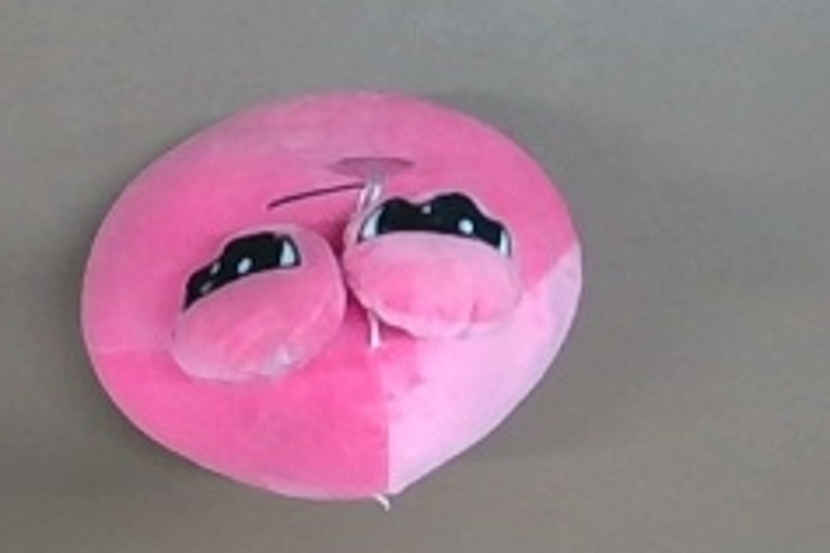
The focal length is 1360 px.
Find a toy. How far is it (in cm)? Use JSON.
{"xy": [341, 323], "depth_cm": 44.1}
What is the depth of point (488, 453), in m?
0.605
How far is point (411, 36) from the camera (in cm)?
57.8
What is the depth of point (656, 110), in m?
0.579
